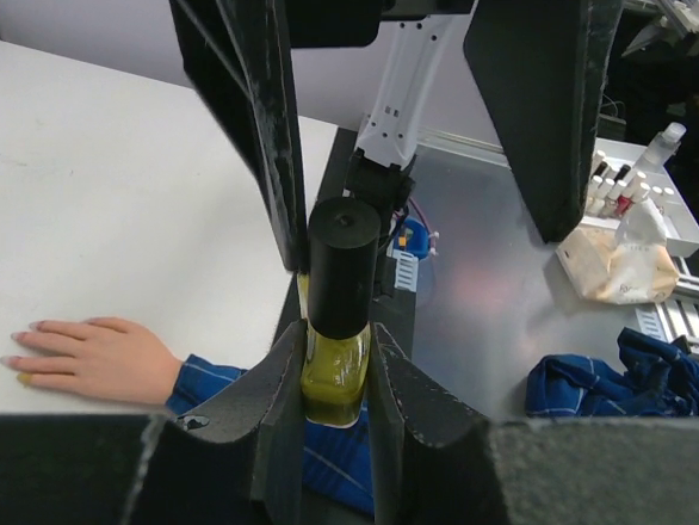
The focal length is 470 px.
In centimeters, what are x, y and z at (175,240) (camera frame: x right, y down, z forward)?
(-23.1, -2.9, 61.9)

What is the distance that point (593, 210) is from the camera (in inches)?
31.46

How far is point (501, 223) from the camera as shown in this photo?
30.17 inches

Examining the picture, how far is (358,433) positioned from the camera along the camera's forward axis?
0.437 m

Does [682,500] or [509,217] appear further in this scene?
[509,217]

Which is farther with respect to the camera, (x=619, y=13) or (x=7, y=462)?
(x=619, y=13)

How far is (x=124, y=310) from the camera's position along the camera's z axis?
0.537 metres

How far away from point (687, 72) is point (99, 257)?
2.052 m

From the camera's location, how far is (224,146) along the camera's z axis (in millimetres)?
764

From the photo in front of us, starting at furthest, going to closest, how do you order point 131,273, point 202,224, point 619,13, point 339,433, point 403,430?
point 202,224, point 131,273, point 339,433, point 619,13, point 403,430

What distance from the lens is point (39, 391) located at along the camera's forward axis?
0.458m

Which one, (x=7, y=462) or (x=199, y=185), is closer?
(x=7, y=462)

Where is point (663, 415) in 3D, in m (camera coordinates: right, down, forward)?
(0.317, 0.155, 0.467)

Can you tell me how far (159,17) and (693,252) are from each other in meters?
0.990

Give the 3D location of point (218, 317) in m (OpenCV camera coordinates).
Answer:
(-0.156, 0.066, 0.555)

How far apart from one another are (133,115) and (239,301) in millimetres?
416

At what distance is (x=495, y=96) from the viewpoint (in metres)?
0.137

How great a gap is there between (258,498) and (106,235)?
2.032 ft

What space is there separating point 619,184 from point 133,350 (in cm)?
76.7

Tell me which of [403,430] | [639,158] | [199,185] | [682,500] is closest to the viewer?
[682,500]

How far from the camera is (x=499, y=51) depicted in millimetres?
133

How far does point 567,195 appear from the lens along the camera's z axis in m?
0.114

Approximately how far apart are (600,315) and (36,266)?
753 millimetres
